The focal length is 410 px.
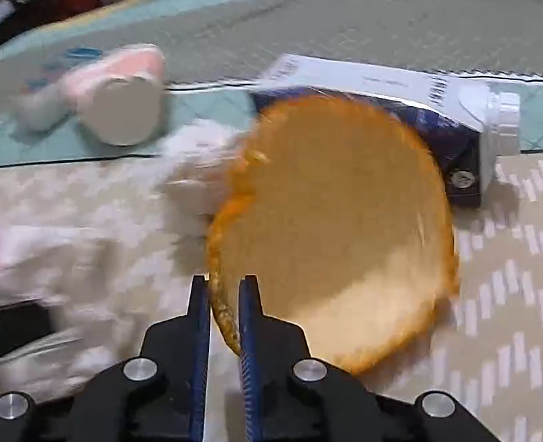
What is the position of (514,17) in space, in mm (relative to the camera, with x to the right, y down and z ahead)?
(252, -195, 324)

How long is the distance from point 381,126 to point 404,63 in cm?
19.4

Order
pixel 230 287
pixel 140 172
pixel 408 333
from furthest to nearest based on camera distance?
pixel 140 172 → pixel 408 333 → pixel 230 287

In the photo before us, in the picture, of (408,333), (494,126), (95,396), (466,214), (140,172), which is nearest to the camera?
(95,396)

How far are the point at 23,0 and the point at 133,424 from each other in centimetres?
168.2

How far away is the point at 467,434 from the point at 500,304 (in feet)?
0.38

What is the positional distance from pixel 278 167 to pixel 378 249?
45mm

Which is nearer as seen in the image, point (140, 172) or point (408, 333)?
point (408, 333)

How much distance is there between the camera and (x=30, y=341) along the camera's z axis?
4.84 inches

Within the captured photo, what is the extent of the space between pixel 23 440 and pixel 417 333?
0.13 m

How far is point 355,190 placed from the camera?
0.444ft

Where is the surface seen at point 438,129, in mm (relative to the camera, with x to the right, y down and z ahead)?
(73, -38, 167)

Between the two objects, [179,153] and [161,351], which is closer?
[161,351]

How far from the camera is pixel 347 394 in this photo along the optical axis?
7.2cm

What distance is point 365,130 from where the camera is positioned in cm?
13.5

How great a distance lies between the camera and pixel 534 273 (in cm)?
16.0

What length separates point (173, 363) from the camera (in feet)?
0.27

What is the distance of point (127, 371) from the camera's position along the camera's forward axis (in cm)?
7.4

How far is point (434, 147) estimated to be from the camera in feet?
0.57

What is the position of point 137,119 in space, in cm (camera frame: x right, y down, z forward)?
(-9.0, -6.8, 26.2)

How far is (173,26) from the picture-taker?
1.496ft

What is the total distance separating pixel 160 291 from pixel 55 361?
0.243 feet

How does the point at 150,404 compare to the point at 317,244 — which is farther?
the point at 317,244
